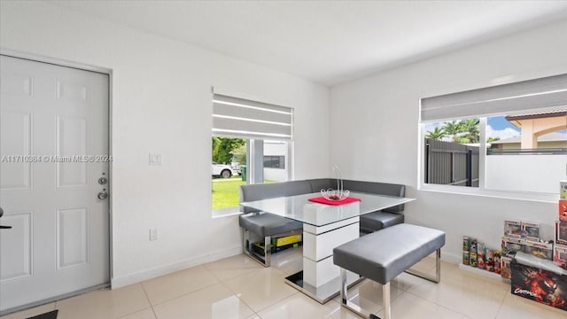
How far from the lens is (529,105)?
2533 millimetres

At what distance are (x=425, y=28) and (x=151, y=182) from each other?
10.5ft

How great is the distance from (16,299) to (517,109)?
196 inches

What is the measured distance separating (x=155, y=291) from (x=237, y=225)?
1156mm

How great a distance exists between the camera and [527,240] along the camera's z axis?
242 centimetres

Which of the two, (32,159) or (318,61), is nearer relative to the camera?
(32,159)

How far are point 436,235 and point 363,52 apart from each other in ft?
7.15

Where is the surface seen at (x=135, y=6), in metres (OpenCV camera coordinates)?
(-1.28, -1.32, 2.13)

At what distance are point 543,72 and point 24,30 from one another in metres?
4.64

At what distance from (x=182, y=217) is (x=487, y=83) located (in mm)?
3703

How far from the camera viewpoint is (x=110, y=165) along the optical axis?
2.42 m

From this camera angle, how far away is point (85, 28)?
2.24 metres

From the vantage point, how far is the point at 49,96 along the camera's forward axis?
2174 mm

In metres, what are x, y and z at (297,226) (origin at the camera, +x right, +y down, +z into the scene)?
(0.17, 0.83, 3.06)

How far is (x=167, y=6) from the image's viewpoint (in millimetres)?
2141

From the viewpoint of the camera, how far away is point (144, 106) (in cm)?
255

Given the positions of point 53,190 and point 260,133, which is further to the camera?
point 260,133

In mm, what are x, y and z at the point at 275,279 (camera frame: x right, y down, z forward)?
(-78, 1240, 2559)

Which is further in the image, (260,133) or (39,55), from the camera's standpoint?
(260,133)

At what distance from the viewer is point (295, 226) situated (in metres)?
3.04

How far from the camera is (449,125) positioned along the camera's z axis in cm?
320
